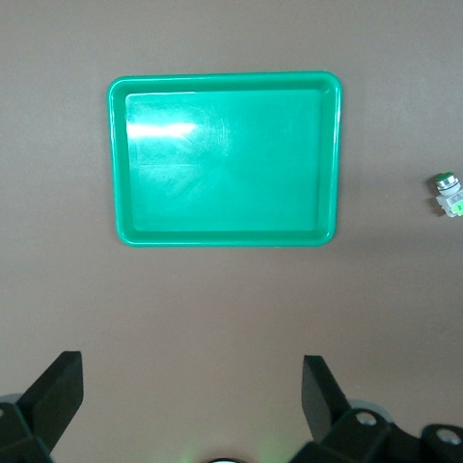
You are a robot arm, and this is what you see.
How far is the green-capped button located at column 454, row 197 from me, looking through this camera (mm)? 549 mm
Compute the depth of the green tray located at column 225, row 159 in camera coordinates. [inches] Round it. 23 in
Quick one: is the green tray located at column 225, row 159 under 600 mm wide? yes
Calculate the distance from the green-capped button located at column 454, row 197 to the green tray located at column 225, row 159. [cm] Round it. 35 cm
